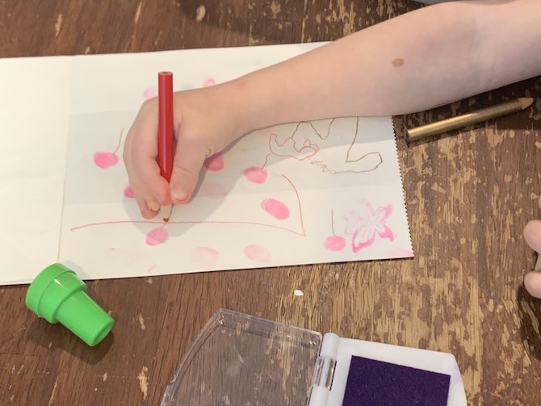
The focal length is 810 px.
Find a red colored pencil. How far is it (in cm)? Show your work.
Location: (165, 130)
Endpoints: (164, 72), (165, 220)
Span in the image = √((165 - 164)² + (220 - 72)²) = 148 px
True span ≈ 8.5 cm
Depth = focal length · true span / span in the image = 810 · 8.5 / 148 = 46.5 cm
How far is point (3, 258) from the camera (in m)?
0.47
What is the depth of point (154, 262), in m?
0.47
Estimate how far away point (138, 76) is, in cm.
52.9
